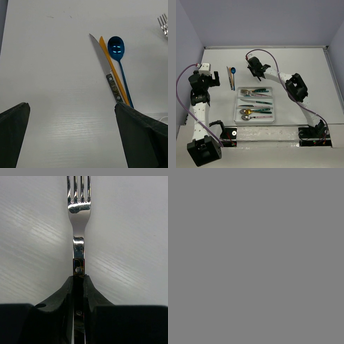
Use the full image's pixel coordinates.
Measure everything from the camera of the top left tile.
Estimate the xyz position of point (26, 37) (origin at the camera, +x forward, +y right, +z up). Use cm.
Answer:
(40.6, -15.1, 12.0)

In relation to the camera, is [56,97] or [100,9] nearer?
[56,97]

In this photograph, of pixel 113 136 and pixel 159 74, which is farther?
pixel 159 74

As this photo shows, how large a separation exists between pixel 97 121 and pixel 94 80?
91 mm

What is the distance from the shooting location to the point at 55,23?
1.377 feet

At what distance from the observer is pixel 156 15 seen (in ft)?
1.37

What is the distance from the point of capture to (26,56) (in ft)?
1.27

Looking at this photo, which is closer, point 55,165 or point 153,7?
point 55,165

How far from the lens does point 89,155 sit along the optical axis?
304mm

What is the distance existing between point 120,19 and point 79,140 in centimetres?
31.9

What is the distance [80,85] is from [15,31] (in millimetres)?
232

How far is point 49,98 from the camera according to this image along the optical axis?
347mm

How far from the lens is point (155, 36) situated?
0.40 meters

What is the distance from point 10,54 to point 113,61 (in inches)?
10.06

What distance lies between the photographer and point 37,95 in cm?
35.0

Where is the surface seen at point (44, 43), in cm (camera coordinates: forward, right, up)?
(39.8, -9.9, 10.3)

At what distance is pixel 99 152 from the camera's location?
30.5 centimetres

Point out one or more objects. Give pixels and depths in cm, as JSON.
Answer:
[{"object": "table", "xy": [49, 68], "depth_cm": 37.3}, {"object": "knife", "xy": [103, 65], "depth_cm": 37.1}]
